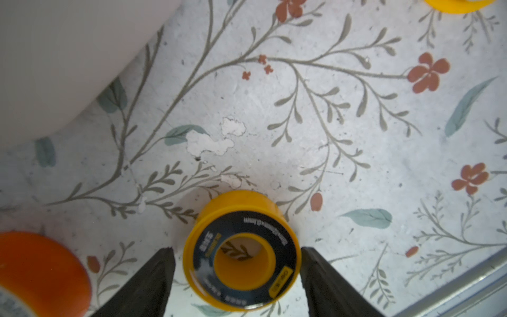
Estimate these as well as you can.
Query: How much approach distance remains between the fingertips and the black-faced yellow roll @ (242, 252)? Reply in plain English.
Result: It's 5 mm.
